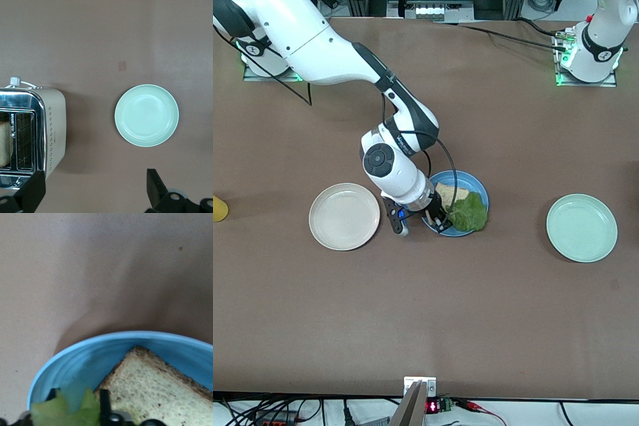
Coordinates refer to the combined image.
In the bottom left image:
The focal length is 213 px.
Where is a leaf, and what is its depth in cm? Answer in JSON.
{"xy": [68, 422], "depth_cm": 11.8}
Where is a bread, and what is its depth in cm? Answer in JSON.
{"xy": [164, 401], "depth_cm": 15.7}
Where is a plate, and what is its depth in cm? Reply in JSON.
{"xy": [82, 351], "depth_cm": 16.2}
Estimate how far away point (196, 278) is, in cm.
12.9
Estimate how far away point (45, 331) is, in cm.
17.5
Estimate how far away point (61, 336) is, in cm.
17.3
